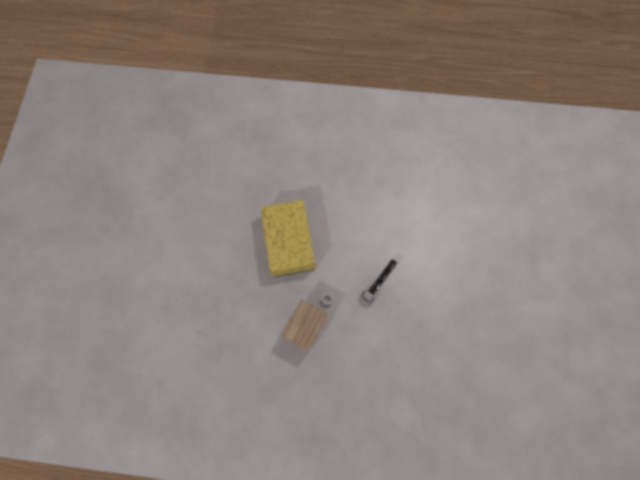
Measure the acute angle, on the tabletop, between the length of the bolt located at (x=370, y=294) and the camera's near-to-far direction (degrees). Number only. 42
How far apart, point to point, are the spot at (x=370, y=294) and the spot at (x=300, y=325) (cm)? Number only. 11.1
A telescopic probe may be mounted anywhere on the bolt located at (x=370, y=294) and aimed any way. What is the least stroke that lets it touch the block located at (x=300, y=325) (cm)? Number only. 5.6
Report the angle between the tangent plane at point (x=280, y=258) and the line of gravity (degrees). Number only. 90
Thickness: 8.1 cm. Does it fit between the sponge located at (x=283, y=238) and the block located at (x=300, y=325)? No.
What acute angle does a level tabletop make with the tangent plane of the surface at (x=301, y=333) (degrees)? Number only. 0
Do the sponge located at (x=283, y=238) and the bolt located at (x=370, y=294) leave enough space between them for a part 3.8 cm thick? Yes.
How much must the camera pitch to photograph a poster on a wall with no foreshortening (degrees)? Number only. 73
